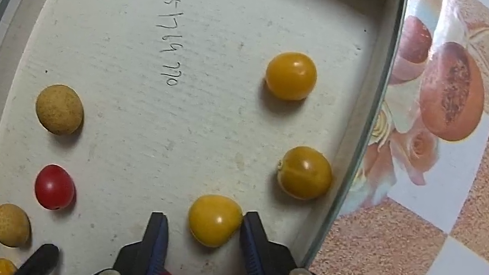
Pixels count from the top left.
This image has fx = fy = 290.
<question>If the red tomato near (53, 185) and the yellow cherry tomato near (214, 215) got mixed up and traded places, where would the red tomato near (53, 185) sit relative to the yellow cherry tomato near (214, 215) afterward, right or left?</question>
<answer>Right.</answer>
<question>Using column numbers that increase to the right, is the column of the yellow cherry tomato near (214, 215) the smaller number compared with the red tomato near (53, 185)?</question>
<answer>No.</answer>
